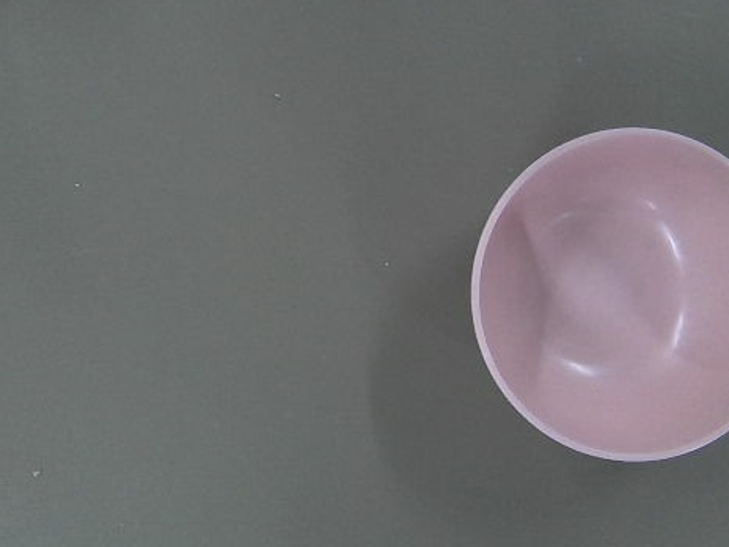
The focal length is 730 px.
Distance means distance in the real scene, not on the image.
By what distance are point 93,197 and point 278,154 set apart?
86 mm

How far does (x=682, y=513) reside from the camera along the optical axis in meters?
0.35

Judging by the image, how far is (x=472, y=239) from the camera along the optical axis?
34.4 cm

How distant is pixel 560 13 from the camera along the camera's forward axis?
0.34 m

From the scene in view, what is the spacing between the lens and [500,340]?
310 mm

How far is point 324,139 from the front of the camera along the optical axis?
339 mm

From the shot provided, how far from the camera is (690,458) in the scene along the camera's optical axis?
1.140 feet

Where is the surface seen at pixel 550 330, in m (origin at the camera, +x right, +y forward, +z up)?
(0.086, 0.339, -0.027)

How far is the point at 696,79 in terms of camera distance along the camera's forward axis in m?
0.35

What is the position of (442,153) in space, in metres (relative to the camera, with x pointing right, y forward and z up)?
(0.037, 0.342, 0.057)

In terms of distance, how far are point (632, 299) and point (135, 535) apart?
251 mm

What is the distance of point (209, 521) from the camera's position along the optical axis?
33.7 centimetres

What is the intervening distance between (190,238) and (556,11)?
20.3cm

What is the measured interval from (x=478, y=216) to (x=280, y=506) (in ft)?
0.53

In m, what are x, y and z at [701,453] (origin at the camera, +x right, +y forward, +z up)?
(0.160, 0.348, -0.085)

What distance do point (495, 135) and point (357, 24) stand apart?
8.3 centimetres

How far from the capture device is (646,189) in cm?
32.6

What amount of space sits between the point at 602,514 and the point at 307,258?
0.18 meters
